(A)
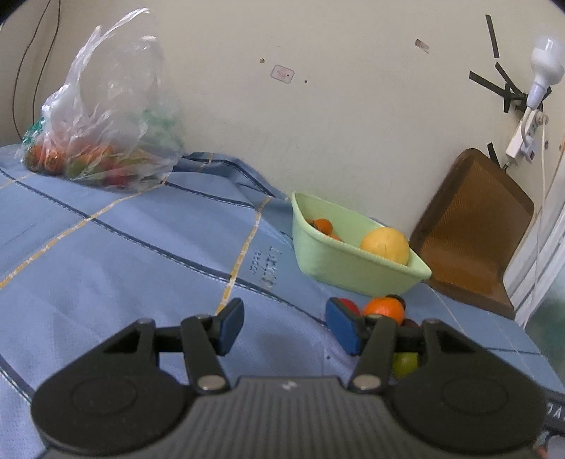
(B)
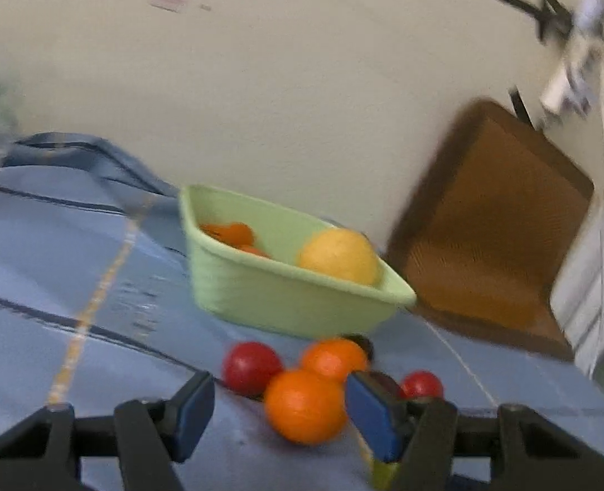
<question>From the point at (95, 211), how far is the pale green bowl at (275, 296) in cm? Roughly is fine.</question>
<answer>18 centimeters</answer>
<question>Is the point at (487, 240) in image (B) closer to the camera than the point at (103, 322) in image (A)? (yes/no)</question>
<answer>no</answer>
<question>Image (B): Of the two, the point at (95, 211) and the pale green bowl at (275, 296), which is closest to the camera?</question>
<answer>the pale green bowl at (275, 296)</answer>
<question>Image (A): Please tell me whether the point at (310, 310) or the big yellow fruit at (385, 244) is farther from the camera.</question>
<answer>the big yellow fruit at (385, 244)</answer>
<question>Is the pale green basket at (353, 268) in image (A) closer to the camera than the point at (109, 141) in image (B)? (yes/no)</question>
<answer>yes</answer>
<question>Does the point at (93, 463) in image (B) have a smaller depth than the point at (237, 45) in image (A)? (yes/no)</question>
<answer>yes</answer>
